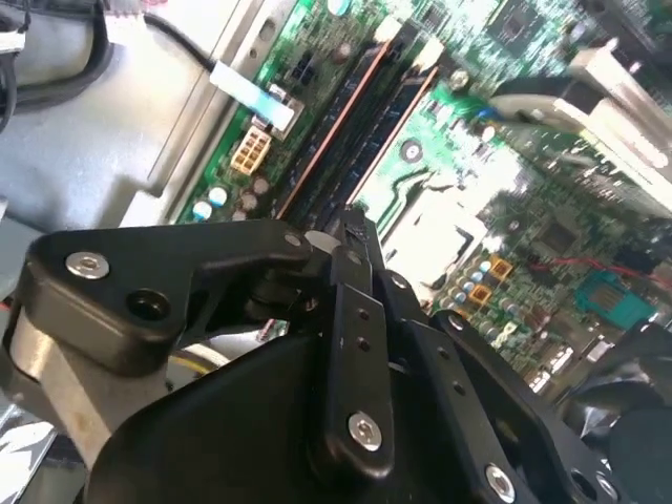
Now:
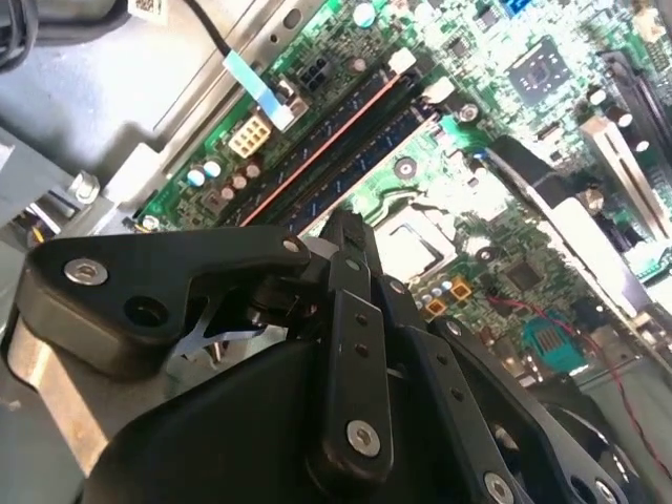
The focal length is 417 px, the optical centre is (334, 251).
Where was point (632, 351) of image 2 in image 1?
out of view
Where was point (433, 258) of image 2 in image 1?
[464, 240]
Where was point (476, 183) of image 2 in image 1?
[484, 149]
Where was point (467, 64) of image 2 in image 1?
[446, 30]
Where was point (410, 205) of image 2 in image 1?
[426, 188]
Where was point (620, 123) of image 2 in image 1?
[607, 48]
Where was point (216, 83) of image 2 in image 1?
[206, 110]
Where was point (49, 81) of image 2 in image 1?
[33, 152]
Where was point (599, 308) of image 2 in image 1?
[646, 250]
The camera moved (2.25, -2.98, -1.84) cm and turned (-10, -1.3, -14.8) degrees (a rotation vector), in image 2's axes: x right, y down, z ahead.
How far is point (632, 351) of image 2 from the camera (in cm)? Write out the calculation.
Match in image 1: out of view, so can't triangulate
Depth by eye ≈ 24.0 cm
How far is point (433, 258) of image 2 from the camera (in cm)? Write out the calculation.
Match in image 1: (464, 240)
Lens distortion: small
Corrected for the turn = (464, 240) rotated by (10, 1.3, 14.8) degrees = (484, 202)
Shift in y = 202 − 258 = -56 px
Pixels from centre = 202 − 251 = -49 px
Depth = (focal length × move down − pixels from centre × move ahead) ÷ shift = (417 × (-2.98) − (-49) × (-1.84)) ÷ (-56) = (-1242.66 − 90.16) ÷ (-56) = -1332.82 ÷ (-56) = 23.8 cm
